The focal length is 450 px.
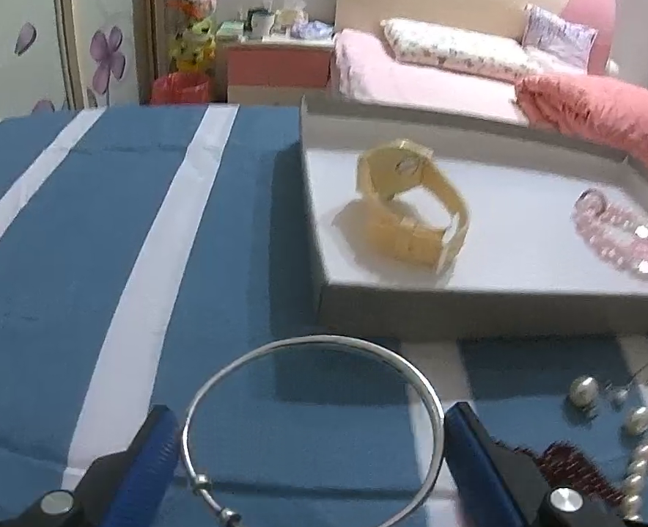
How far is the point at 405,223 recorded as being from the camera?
0.23m

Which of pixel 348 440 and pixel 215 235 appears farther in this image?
pixel 215 235

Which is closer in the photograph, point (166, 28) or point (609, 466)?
point (609, 466)

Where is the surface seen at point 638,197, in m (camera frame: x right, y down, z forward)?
(0.302, -0.069, 0.355)

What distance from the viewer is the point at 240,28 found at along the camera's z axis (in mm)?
1802

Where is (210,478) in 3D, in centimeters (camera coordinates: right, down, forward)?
(-4.0, 7.5, 14.2)

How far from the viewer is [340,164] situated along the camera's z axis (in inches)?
12.58

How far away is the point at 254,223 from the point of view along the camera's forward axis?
259 mm

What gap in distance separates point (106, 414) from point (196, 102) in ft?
6.14

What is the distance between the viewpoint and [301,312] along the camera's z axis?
0.684 ft

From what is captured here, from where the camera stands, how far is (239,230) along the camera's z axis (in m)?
0.25

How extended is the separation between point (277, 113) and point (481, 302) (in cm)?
27.5

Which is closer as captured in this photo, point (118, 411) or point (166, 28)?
point (118, 411)

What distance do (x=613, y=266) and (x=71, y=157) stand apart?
410 millimetres

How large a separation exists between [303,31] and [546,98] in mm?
1080

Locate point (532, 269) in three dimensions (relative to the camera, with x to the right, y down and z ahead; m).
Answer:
(0.126, 0.002, 0.252)

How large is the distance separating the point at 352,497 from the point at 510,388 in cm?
8.9

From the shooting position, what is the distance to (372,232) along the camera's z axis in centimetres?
24.3

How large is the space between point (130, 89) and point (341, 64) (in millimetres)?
940

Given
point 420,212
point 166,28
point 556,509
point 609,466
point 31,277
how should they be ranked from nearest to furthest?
point 556,509 < point 609,466 < point 31,277 < point 420,212 < point 166,28

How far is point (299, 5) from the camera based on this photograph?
1898 mm

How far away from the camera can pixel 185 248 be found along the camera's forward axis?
0.24 metres

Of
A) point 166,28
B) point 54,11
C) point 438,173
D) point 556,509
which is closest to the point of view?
point 556,509
